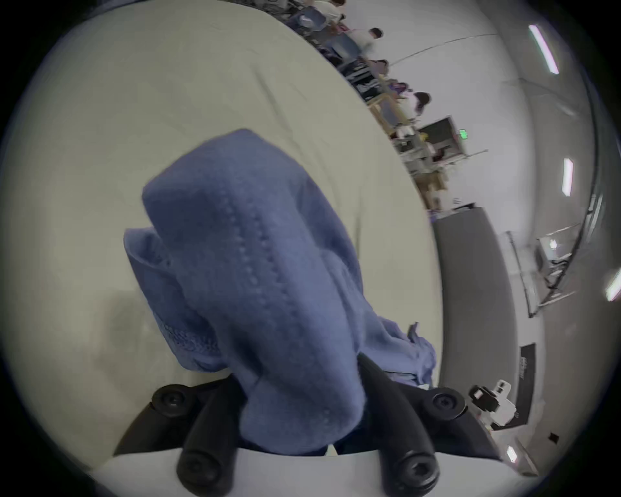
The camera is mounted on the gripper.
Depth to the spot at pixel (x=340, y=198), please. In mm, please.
273 mm
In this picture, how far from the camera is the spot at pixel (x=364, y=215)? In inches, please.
12.5 in
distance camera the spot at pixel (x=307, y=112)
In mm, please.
263 mm
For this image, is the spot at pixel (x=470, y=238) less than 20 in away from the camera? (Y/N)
N
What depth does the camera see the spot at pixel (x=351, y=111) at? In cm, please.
42.7 cm
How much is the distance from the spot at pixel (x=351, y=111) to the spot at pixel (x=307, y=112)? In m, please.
0.260 m
